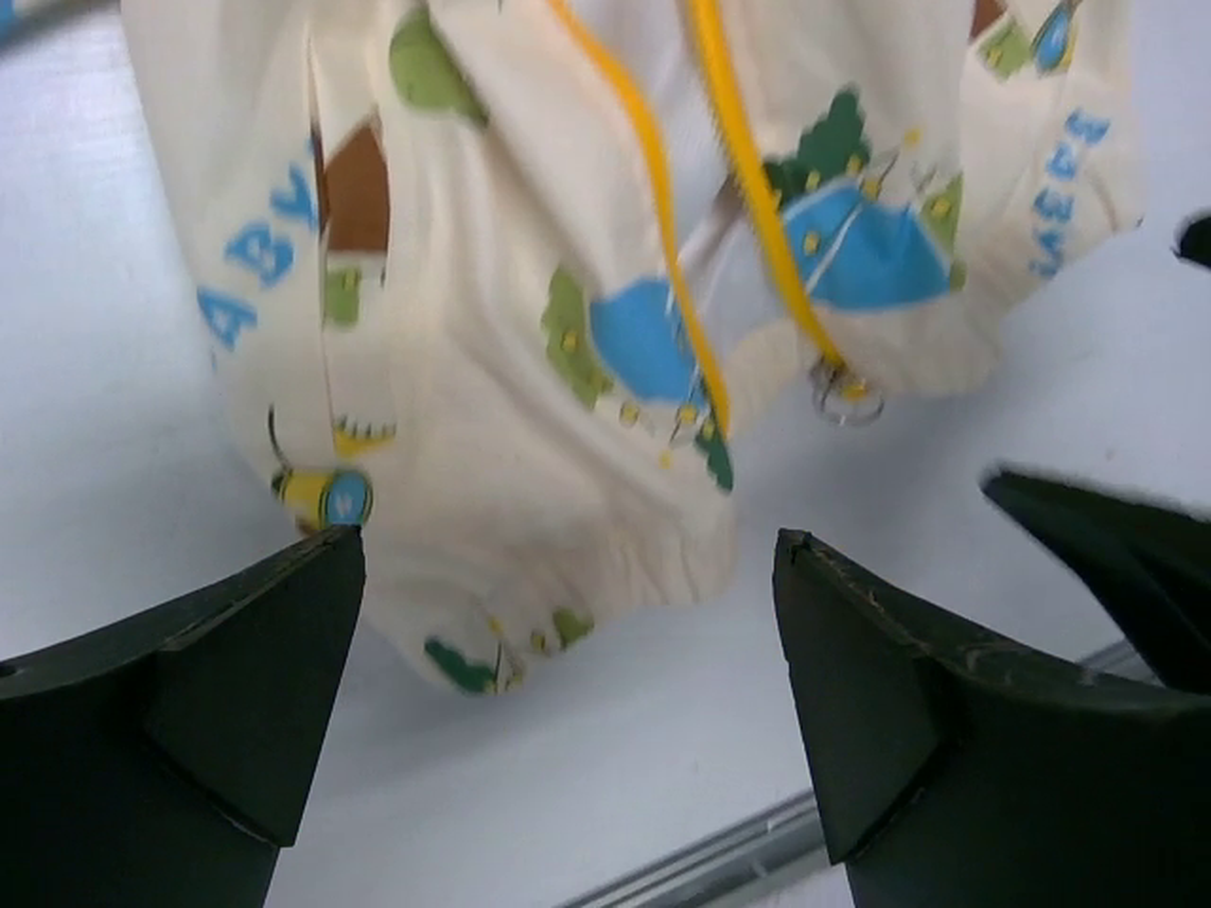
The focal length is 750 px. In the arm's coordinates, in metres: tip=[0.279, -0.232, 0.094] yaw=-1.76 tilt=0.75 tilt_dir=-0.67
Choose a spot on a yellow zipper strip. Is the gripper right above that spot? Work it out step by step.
Yellow zipper strip: at (615, 74)
Going straight down, the gripper lands at: (498, 486)
Gap right in the picture ≈ 0.028 m
Gap up in the picture ≈ 0.098 m
Picture right, in the arm's axes = (cos(yaw), sin(yaw)) = (cos(-1.76), sin(-1.76)) = (-0.188, -0.982)
Picture up, in the arm's axes = (-sin(yaw), cos(yaw)) = (0.982, -0.188)
Move = gap right · picture right + gap up · picture up = 0.028 · (-0.188, -0.982) + 0.098 · (0.982, -0.188) = (0.091, -0.046) m
Goal = tip + move = (0.279, -0.232) + (0.091, -0.046) = (0.370, -0.278) m
Distance to move = √(0.091² + (-0.046)²) = 0.102 m
Lined up (within 0.02 m)? 0.102 ≥ 0.02, so no
